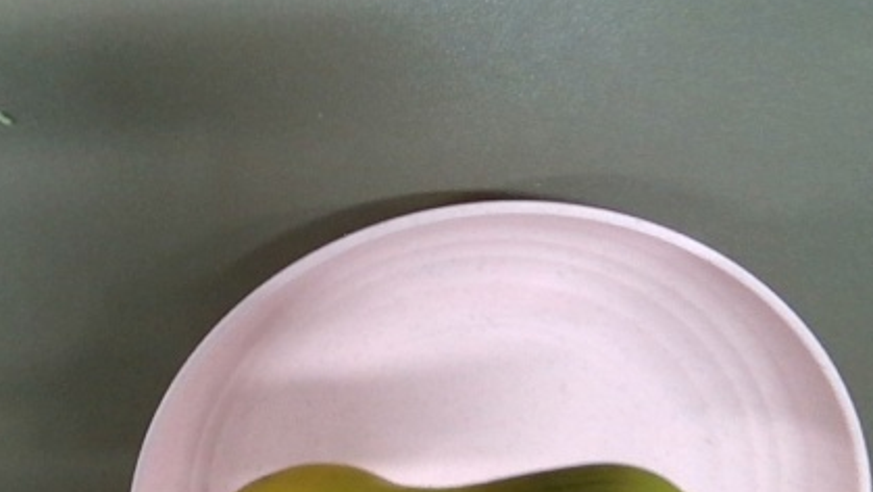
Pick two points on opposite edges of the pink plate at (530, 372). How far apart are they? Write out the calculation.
Actual size: about 17.5 cm
Edge pixels: (203, 342), (872, 490)
Apparent size = sqrt((872 - 203)^2 + (490 - 342)^2) = 685 px
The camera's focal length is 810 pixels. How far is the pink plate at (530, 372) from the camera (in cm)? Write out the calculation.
Depth = focal length * actual size / apparent size = 810 * 17.5 / 685 = 20.7 cm
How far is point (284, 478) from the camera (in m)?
0.124
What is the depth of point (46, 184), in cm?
21.3
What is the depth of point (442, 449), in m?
0.225
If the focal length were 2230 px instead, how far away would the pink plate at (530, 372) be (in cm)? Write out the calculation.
Depth = focal length * actual size / apparent size = 2230 * 17.5 / 685 = 57.0 cm
